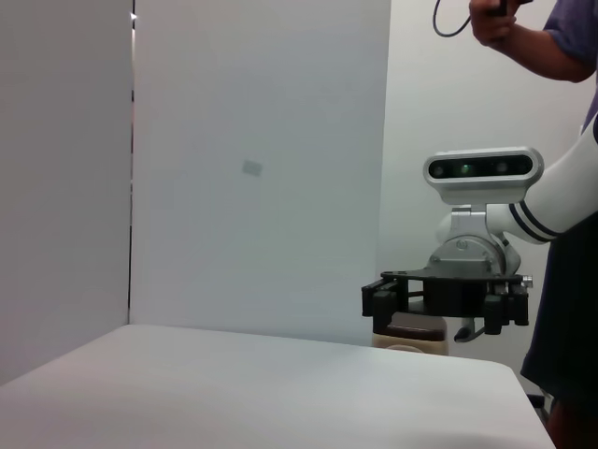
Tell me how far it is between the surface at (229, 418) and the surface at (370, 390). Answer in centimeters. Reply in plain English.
The 3D distance between the surface at (229, 418) and the surface at (370, 390) comes to 17.9 centimeters.
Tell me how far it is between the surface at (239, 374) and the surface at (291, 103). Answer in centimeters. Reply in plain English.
The 3D distance between the surface at (239, 374) and the surface at (291, 103) comes to 40.0 centimeters.
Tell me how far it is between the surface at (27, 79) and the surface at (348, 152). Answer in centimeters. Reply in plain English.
The 3D distance between the surface at (27, 79) and the surface at (348, 152) comes to 43.0 centimeters.
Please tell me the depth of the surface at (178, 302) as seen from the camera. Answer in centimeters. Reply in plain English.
The camera sees the surface at (178, 302) at a depth of 90.6 centimeters.
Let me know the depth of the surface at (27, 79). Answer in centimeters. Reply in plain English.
Along the camera's viewing axis, the surface at (27, 79) is 65.2 centimeters out.
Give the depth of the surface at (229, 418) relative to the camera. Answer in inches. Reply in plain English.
From the lens, the surface at (229, 418) is about 22.6 inches away.
